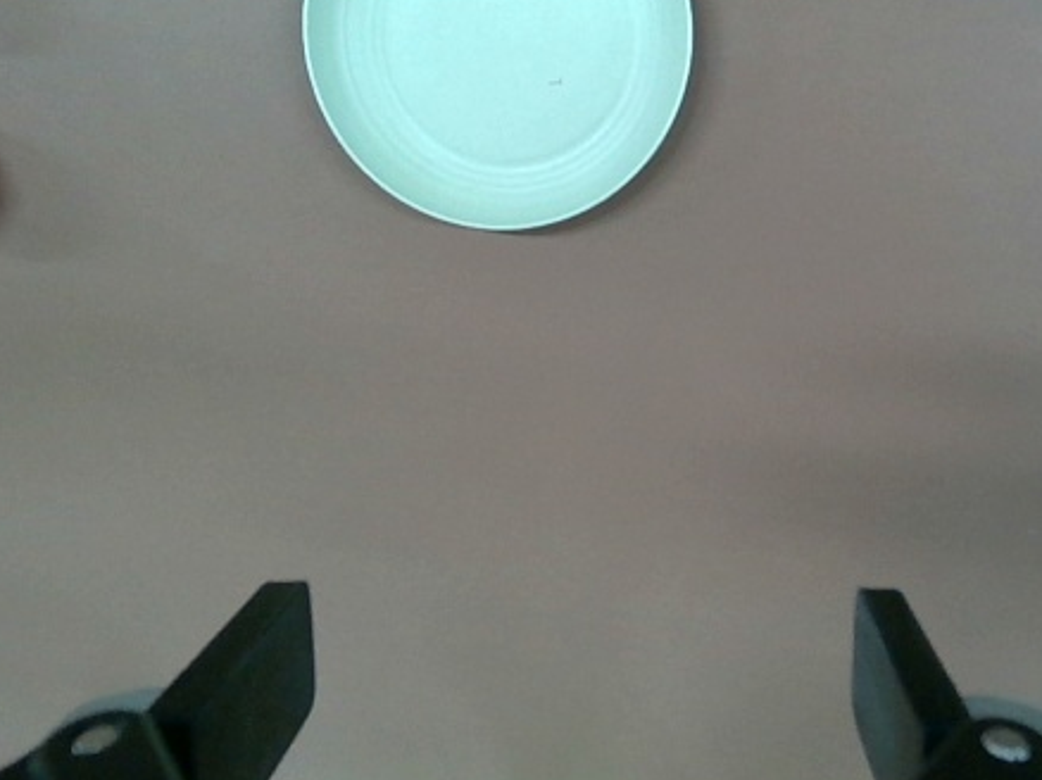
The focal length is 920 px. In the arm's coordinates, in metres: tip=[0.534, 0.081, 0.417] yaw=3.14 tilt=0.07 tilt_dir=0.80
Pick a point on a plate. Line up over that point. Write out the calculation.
Plate: at (500, 24)
Where the gripper would land: (663, 254)
Offset right in the picture ≈ -0.095 m
Offset up in the picture ≈ 0.142 m
Picture right, in the arm's axes = (cos(yaw), sin(yaw)) = (cos(3.14), sin(3.14)) = (-1.000, 0.002)
Picture up, in the arm's axes = (-sin(yaw), cos(yaw)) = (-0.002, -1.000)
Move = offset right × picture right + offset up × picture up = -0.095 × (-1.000, 0.002) + 0.142 × (-0.002, -1.000) = (0.095, -0.142) m
New position = tip + move = (0.534, 0.081) + (0.095, -0.142) = (0.629, -0.061) m
Length of the move = √(0.095² + (-0.142)²) = 0.171 m
Lined up before the move (within 0.02 m)? 0.171 ≥ 0.02, so no
